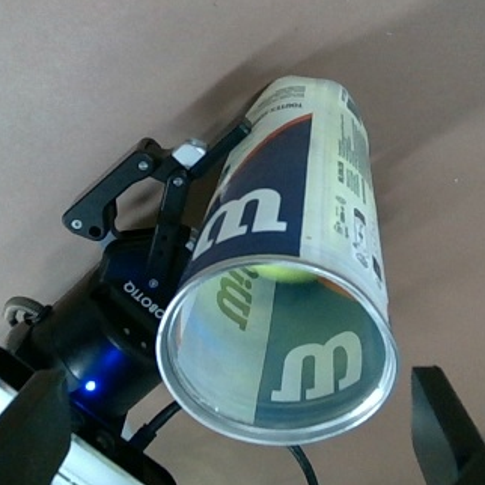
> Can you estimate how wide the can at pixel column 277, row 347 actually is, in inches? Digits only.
2.9
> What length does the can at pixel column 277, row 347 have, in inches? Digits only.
5.4
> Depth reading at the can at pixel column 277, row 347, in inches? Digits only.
9.5
